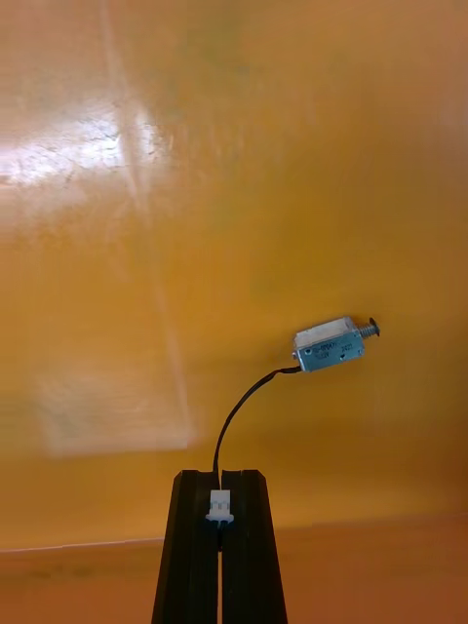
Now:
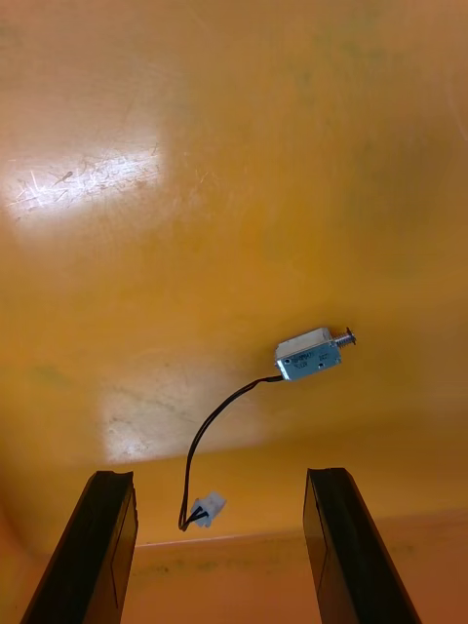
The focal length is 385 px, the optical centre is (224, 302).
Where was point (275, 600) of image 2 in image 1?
[146, 608]
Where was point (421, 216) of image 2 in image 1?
[291, 231]
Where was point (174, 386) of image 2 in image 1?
[49, 388]
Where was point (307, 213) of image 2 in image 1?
[177, 219]
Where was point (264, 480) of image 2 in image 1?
[147, 486]
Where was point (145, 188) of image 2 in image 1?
[9, 183]
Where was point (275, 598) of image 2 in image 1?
[146, 606]
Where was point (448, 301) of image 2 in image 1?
[320, 317]
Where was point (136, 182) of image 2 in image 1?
[0, 176]
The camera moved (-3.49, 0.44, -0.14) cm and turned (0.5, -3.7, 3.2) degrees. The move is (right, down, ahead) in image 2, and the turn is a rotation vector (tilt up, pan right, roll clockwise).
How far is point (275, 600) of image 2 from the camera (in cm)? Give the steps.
Match in image 1: (146, 608)
Lens distortion: too large to triangulate
Depth by eye ≈ 15.2 cm
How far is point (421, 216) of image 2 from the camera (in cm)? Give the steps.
Match in image 1: (291, 231)
Lens distortion: small
Corrected for the turn = (291, 231) rotated by (-0.5, 3.7, -3.2) degrees = (313, 229)
Parallax in x = 313 − 421 = -108 px
Pixels from centre = 313 − 224 = 89 px
Depth = (focal length × move right − pixels from centre × move ahead) / parallax = (385 × (-3.49) − 89 × (-0.14)) / (-108) = (-1343.65 − (-12.46)) / (-108) = -1331.19 / (-108) = 12.3 cm
